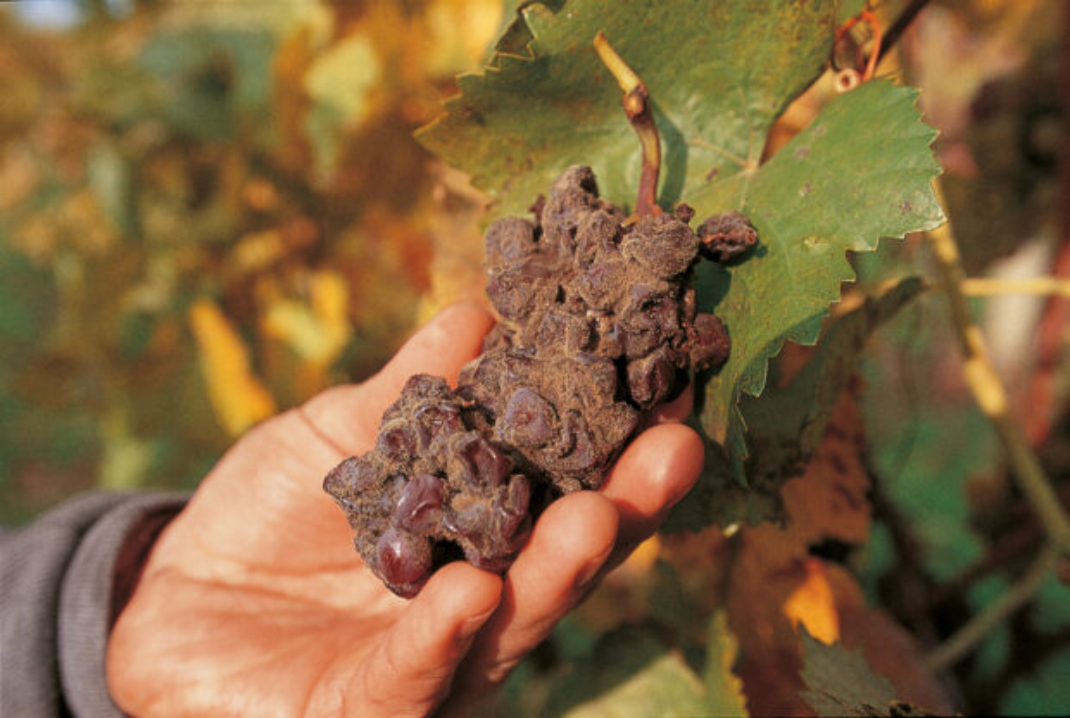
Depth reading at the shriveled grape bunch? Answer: Around 9.4 inches.
